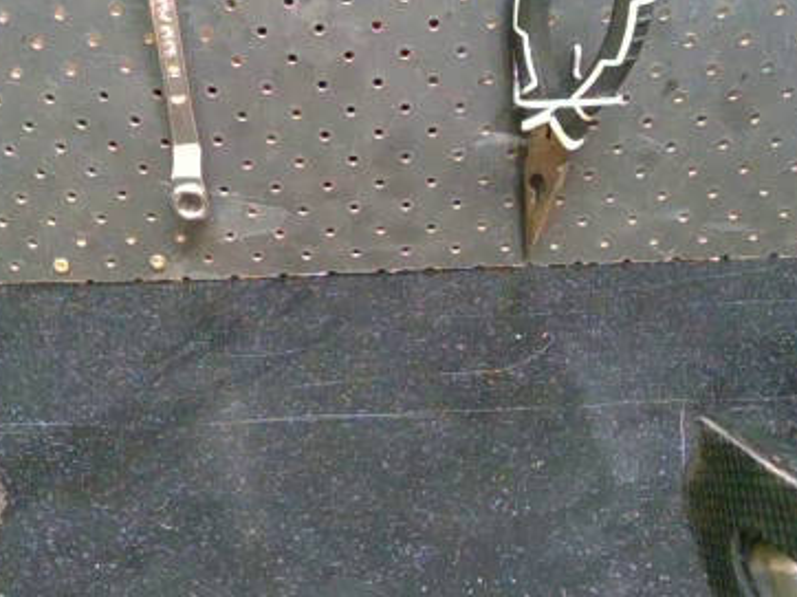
How far into the scene is the pliers near column 560, row 100, counting from the camera (cm)? Leave out the unit.
30.6
How far to the side of the end effector does the pliers near column 560, row 100 lie (cm)?
8.7 to the right
